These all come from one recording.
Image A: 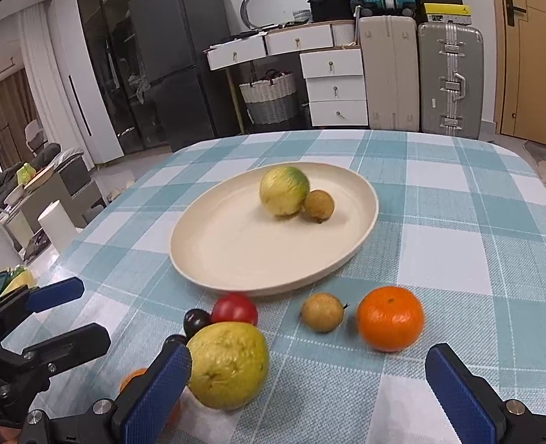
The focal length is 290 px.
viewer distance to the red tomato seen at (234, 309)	189 mm
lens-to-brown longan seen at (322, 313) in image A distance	178 mm
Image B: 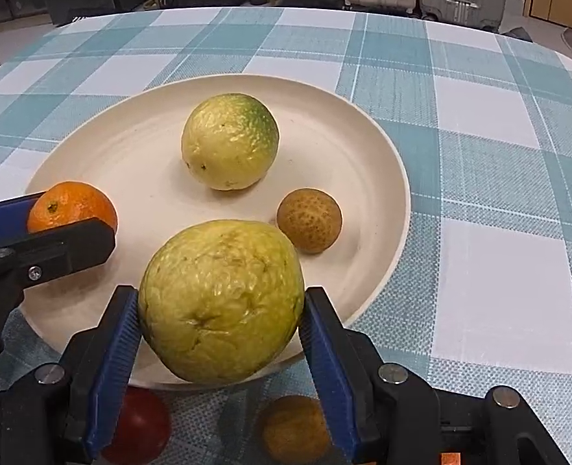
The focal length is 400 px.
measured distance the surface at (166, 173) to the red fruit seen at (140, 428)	158 mm
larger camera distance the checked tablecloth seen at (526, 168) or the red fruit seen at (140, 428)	the checked tablecloth
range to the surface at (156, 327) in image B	106 mm
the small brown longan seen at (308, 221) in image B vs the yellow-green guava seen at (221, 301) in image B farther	the small brown longan
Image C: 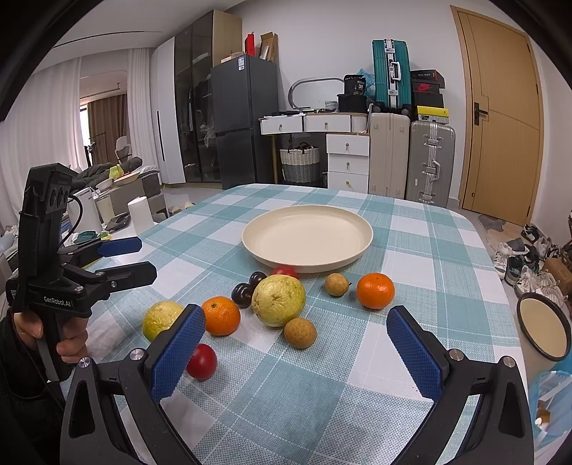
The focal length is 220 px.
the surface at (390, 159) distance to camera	1531 mm
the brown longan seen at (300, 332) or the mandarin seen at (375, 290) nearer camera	the brown longan
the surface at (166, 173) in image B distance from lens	235 mm
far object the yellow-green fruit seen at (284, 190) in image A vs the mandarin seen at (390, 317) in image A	the yellow-green fruit
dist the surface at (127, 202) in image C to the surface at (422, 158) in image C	2071 mm
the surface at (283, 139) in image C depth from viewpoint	2060 mm
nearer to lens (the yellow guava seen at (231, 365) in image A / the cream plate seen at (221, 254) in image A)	the yellow guava
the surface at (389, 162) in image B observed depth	202 mm
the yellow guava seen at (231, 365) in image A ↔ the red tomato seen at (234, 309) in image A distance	54 mm
